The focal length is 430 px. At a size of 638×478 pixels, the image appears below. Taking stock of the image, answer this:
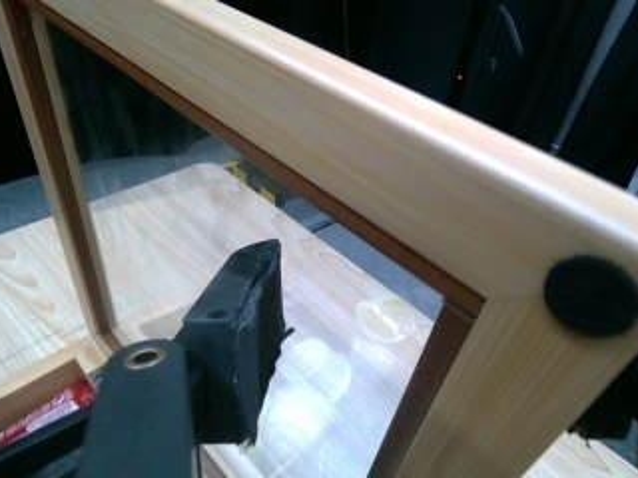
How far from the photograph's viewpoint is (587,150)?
5.718 feet

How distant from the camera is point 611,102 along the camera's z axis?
5.161 feet

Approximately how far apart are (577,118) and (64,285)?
1.90 metres

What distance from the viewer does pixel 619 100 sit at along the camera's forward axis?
5.069 feet

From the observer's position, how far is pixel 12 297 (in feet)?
1.32

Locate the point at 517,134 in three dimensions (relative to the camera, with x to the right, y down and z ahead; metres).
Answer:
(0.926, -0.489, 1.945)

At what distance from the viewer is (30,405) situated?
0.901 feet

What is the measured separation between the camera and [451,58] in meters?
1.32

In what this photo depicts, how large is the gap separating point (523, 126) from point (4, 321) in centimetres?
202.1

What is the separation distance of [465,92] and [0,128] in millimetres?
1413

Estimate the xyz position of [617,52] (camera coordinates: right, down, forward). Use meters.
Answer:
(1.081, -0.679, 1.473)

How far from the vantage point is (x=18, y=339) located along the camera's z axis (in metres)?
0.37

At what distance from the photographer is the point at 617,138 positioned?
1.64 metres

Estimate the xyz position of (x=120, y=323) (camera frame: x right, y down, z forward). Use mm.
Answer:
(-130, 56, 297)

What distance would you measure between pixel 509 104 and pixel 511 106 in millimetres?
35

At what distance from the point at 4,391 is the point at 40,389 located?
17mm

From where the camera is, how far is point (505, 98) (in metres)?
1.73
